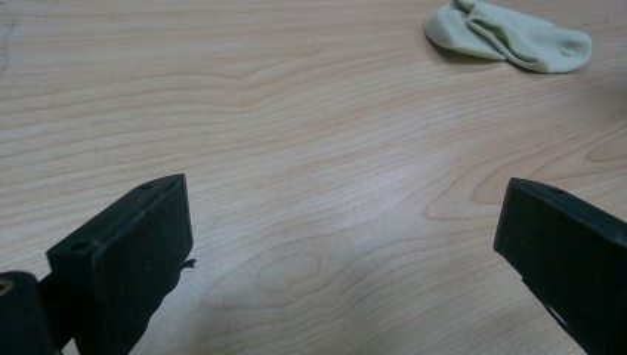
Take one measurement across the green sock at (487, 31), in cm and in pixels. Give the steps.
Actual size ≈ 12.8 cm
Edge pixels: (430, 17), (589, 56)
Size in pixels = √((589 - 430)² + (56 - 17)²) = 164 px
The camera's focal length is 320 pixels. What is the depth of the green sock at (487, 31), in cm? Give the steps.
Distance = focal length · actual size / size in pixels = 320 · 12.8 / 164 = 25.0 cm
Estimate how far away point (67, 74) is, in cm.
17.3
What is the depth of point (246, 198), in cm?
13.9
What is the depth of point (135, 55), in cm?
19.1
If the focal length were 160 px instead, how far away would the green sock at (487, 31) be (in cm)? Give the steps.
Distance = focal length · actual size / size in pixels = 160 · 12.8 / 164 = 12.5 cm
